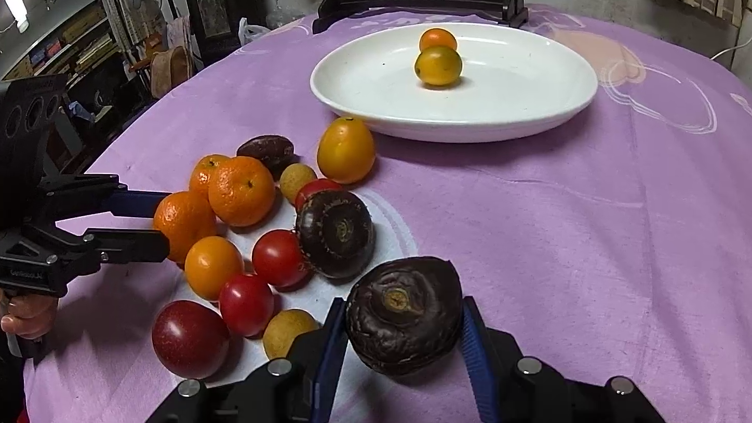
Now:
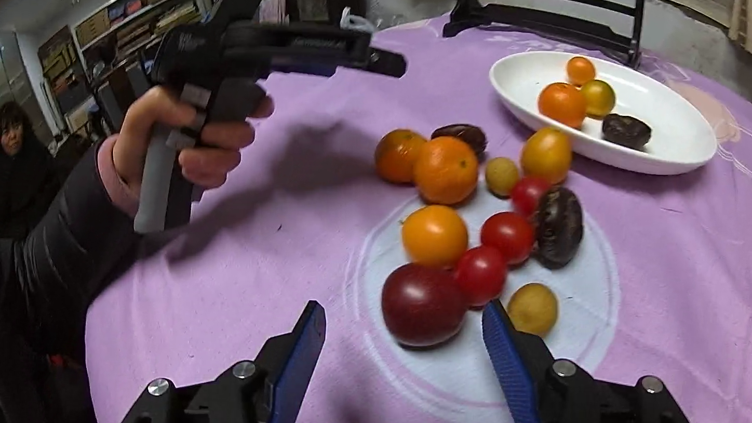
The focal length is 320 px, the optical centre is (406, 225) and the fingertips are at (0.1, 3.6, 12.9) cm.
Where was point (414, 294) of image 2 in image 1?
[174, 333]
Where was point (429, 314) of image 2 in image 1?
[188, 351]
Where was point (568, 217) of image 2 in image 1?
[325, 227]
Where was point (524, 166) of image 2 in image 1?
[320, 168]
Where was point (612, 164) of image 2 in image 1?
[439, 140]
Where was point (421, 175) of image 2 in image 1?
[213, 203]
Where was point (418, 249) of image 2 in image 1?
[196, 284]
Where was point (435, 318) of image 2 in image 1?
[195, 354]
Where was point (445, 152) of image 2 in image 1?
[231, 174]
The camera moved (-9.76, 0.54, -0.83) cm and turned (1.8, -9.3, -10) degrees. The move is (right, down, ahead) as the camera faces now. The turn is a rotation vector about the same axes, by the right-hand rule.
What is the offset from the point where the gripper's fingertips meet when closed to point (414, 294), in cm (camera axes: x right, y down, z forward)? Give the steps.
Match in image 1: (174, 333)
Lens distortion: too large to triangulate
Depth ≈ 13.1 cm
Right of the camera = (x − centre x) × depth ÷ focal length = (414 − 406) × 13.1 ÷ 320 = 0.3 cm
Down from the camera = (y − centre y) × depth ÷ focal length = (294 − 225) × 13.1 ÷ 320 = 2.8 cm
Offset = (right, down, depth) − fingertips = (0.3, 2.8, 13.1) − (0.1, 3.6, 12.9) = (0.2, -0.8, 0.2) cm
Between the fingers? yes
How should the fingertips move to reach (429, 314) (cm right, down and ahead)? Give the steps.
Match in image 1: (188, 351)
Lens distortion: too large to triangulate
Depth ≈ 12.9 cm
Right of the camera = (x − centre x) × depth ÷ focal length = (429 − 406) × 12.9 ÷ 320 = 0.9 cm
Down from the camera = (y − centre y) × depth ÷ focal length = (314 − 225) × 12.9 ÷ 320 = 3.6 cm
Offset = (right, down, depth) − fingertips = (0.9, 3.6, 12.9) − (0.1, 3.6, 12.9) = (0.8, 0.0, 0.0) cm
Between the fingers? yes
